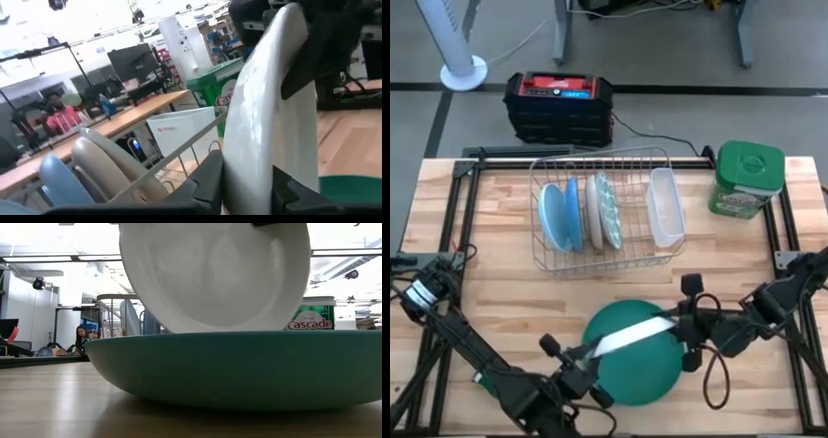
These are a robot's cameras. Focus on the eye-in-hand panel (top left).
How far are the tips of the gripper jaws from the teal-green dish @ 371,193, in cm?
about 23.5 centimetres
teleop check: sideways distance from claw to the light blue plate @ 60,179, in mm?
210 millimetres to the left
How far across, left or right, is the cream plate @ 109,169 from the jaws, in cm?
15.7 centimetres to the left
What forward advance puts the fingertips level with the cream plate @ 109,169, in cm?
about 16.1 centimetres
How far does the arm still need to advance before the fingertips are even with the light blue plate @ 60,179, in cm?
about 13.7 centimetres
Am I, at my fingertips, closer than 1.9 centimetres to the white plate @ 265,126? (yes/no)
no
